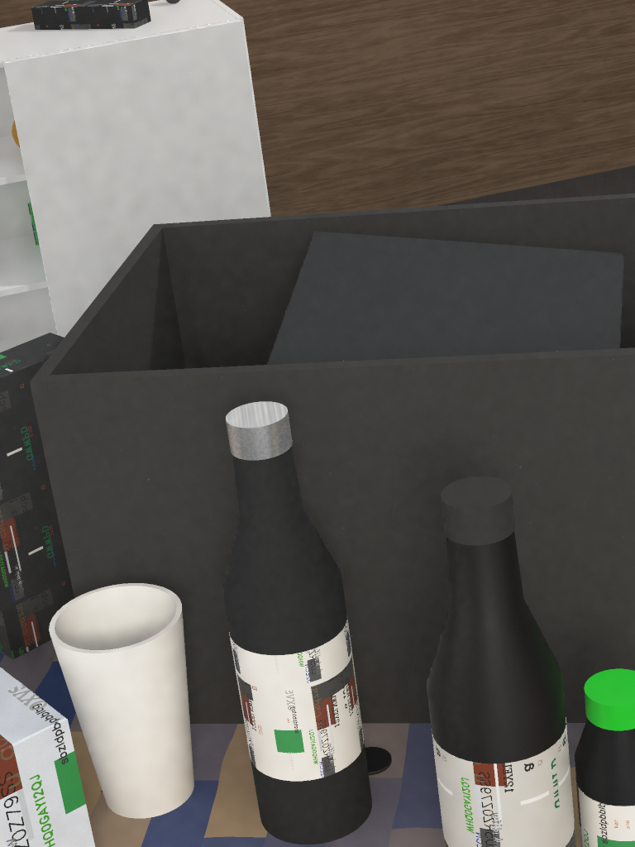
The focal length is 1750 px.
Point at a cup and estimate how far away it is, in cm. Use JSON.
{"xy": [130, 693], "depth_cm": 90.0}
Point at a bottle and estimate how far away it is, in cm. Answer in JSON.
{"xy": [495, 688], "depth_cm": 74.4}
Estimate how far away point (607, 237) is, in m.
1.11
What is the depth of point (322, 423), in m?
0.92
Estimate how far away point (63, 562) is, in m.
1.12
